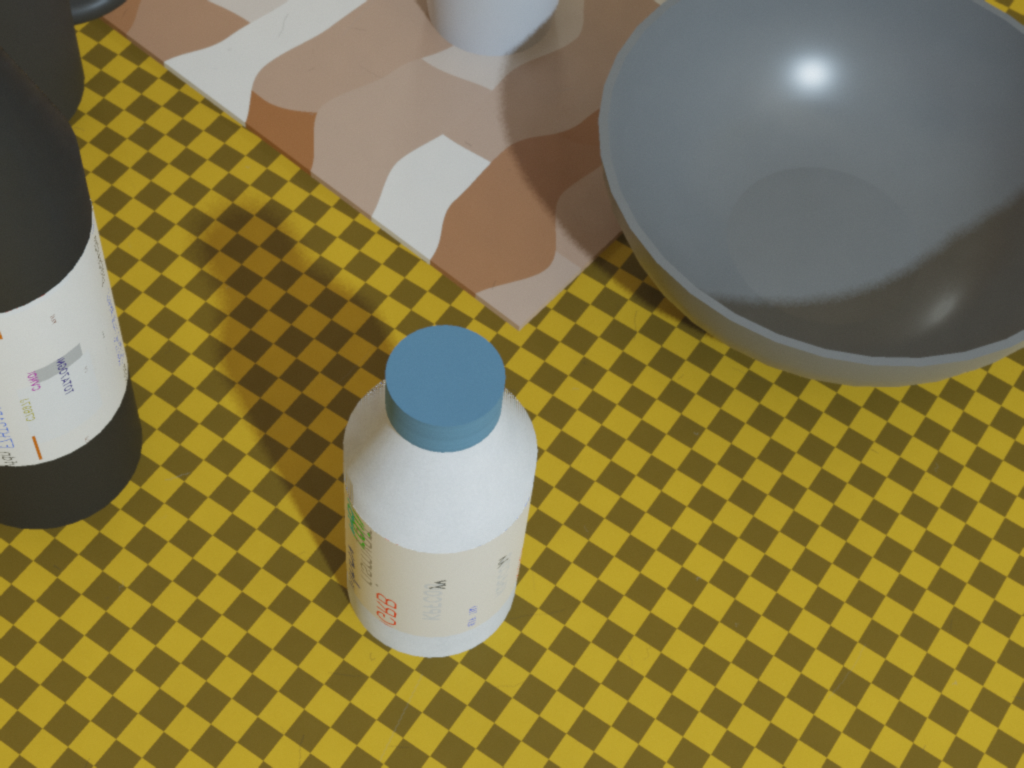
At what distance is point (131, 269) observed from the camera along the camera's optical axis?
57.7 centimetres

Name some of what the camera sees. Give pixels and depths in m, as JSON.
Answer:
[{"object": "bowl", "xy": [828, 180], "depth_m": 0.610}]

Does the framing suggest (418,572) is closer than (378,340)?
Yes

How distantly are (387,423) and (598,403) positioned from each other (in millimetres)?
141

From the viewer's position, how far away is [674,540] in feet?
1.759

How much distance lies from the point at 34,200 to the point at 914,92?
13.21 inches

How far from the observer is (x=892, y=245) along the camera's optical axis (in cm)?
59.7

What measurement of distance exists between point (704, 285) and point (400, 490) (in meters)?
0.179

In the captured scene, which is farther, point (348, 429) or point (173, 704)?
point (173, 704)

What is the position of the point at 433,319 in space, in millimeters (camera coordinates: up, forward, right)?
(22, 575, -27)

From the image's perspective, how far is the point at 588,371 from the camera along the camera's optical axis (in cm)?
56.8

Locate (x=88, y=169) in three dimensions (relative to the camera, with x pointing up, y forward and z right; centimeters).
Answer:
(7.6, 59.8, -14.9)

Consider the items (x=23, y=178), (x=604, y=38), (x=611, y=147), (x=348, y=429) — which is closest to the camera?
(x=23, y=178)

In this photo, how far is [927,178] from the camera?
61.0 cm

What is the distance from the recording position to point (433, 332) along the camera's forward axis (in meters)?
0.431

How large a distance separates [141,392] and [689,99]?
0.216 m

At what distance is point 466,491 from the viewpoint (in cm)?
43.6

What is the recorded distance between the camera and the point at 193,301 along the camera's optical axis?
57.2 cm
